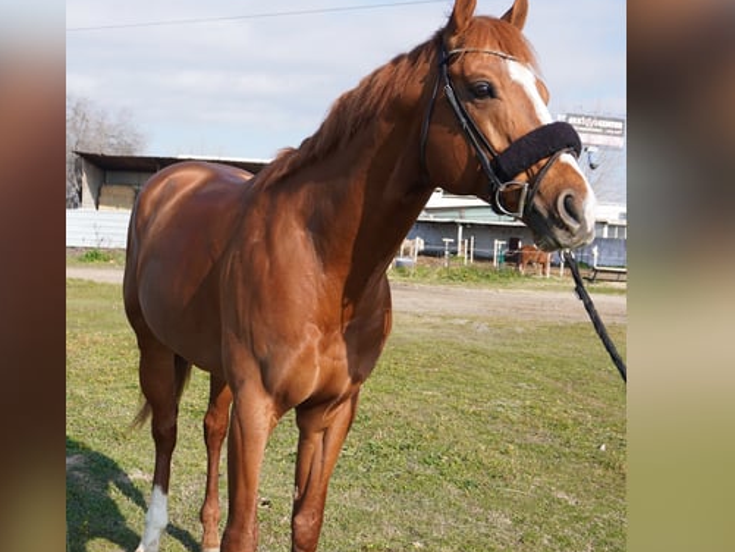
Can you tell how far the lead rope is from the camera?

8 feet

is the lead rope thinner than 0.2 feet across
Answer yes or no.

yes

